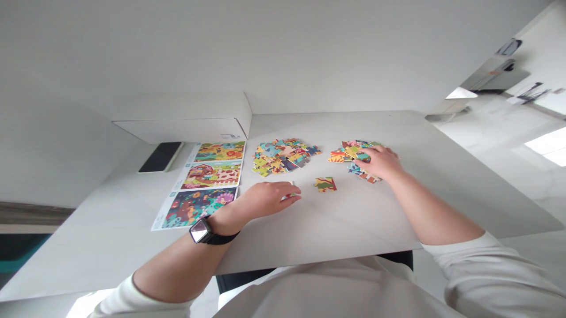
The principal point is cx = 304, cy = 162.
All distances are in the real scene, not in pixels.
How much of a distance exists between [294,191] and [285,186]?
34mm

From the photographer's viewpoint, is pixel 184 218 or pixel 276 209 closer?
pixel 276 209

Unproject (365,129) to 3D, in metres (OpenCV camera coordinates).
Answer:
(0.268, -0.194, 0.607)

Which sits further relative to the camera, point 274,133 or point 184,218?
point 274,133

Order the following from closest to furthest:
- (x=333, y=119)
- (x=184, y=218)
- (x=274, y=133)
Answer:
(x=184, y=218), (x=274, y=133), (x=333, y=119)

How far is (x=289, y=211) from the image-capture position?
34.8 cm

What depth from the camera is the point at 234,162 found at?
1.526 feet

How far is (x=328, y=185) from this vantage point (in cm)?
41.4

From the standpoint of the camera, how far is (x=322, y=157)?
1.604 ft

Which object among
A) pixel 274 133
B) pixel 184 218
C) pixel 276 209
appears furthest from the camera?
pixel 274 133

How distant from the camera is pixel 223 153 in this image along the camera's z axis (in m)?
0.49

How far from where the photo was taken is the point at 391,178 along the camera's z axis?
1.188 ft

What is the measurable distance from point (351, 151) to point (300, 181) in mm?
228

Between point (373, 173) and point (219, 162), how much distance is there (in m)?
0.49

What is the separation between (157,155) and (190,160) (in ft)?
0.44

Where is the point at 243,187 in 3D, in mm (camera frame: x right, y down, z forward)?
(-178, 92, 404)

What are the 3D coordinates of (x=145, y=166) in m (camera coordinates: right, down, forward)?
(-0.520, 0.016, 0.456)

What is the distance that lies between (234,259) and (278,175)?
0.871 feet

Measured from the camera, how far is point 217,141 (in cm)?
52.4

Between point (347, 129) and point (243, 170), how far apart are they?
468 mm

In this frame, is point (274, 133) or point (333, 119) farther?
point (333, 119)

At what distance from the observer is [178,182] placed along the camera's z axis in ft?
1.36

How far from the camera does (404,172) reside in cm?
36.1
